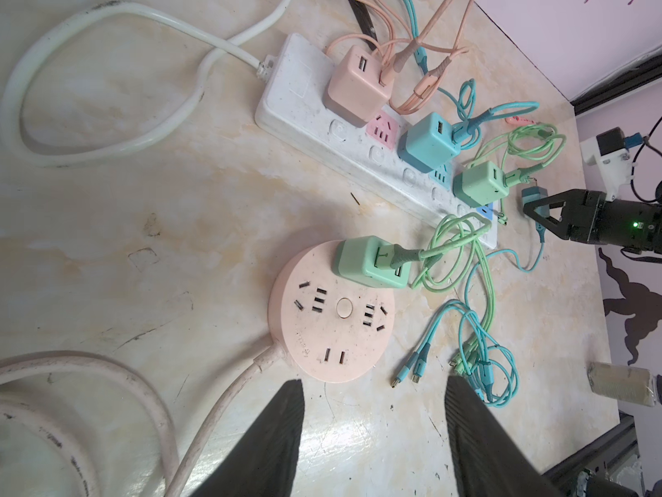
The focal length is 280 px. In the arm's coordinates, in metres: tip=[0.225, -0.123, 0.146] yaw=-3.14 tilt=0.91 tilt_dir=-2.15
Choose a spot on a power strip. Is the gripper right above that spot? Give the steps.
Power strip: at (284, 100)
Where the gripper would land: (270, 355)
Error right in the image ≈ -0.011 m (as if seen from straight overhead; perspective puts the point's pixel right of the landing spot)
Error up in the image ≈ 0.174 m
Image right, in the arm's axes = (cos(yaw), sin(yaw)) = (cos(-3.14), sin(-3.14)) = (-1.000, -0.002)
Image up, in the arm's axes = (-sin(yaw), cos(yaw)) = (0.002, -1.000)
Move = error right · image right + error up · image up = -0.011 · (-1.000, -0.002) + 0.174 · (0.002, -1.000) = (0.011, -0.174) m
Target = tip + move = (0.225, -0.123) + (0.011, -0.174) = (0.236, -0.297) m
Length of the move = √(0.011² + (-0.174)²) = 0.174 m
Lined up (within 0.02 m)? 0.174 ≥ 0.02, so no
